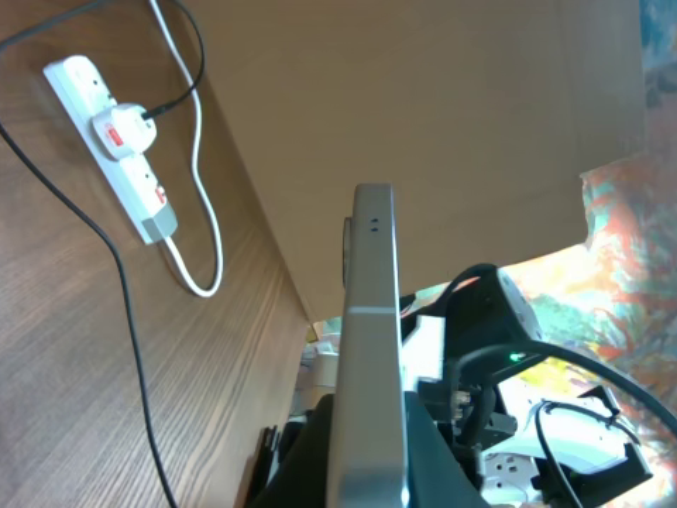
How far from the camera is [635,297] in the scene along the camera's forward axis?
8.752ft

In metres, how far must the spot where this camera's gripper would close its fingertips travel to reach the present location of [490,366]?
0.192

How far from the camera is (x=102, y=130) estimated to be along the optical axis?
18.35 inches

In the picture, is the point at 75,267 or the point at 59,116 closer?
the point at 75,267

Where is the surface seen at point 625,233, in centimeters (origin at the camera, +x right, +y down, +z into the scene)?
(165.5, -11.8, 251.6)

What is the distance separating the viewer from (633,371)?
9.573ft

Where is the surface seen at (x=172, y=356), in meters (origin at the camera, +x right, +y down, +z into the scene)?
(-0.186, 0.116, 0.529)

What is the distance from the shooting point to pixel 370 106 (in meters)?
0.862

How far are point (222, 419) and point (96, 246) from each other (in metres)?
0.269

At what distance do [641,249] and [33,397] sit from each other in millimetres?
2971

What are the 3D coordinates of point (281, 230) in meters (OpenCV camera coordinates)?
(-0.119, -0.049, 0.982)

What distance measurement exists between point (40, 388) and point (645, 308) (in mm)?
3171

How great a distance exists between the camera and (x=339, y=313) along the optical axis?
3.464 feet

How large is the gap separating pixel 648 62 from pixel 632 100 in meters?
1.805

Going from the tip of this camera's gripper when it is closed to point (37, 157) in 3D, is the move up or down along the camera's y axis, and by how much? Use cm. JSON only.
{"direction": "up", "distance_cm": 11.9}

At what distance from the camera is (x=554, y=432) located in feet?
1.199

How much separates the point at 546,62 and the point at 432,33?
0.220m

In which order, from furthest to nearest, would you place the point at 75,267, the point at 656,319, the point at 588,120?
the point at 656,319 > the point at 588,120 > the point at 75,267

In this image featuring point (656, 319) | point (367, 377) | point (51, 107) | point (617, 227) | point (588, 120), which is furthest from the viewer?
point (656, 319)

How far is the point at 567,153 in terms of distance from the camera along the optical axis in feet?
2.907

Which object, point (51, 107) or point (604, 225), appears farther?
point (604, 225)

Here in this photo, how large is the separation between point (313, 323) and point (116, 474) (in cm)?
68.8

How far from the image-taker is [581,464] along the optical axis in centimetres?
41.1

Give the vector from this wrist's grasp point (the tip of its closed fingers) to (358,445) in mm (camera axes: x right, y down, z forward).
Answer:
(-3, -8, -34)

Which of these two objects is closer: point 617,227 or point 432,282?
point 432,282

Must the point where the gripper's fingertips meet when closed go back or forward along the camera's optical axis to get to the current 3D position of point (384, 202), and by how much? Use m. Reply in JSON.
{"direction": "forward", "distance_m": 0.021}

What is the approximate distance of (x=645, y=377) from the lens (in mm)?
2930
